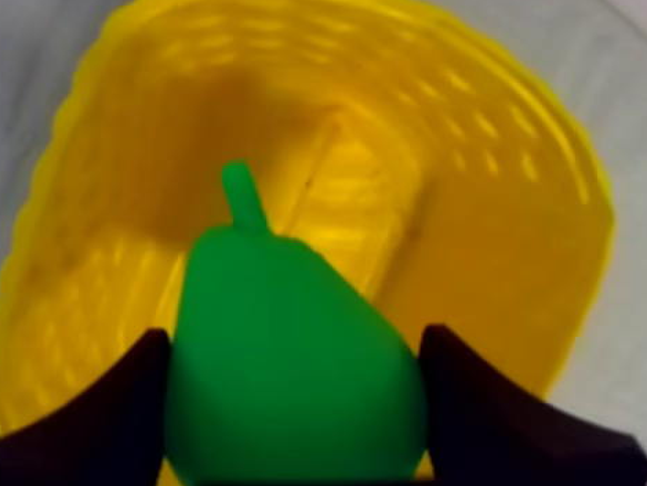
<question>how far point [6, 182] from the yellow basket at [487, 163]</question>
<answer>~22.8 cm</answer>
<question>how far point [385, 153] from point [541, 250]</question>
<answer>~9.2 cm</answer>
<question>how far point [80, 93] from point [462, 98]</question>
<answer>~13.7 cm</answer>
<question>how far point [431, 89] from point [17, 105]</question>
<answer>~19.5 cm</answer>
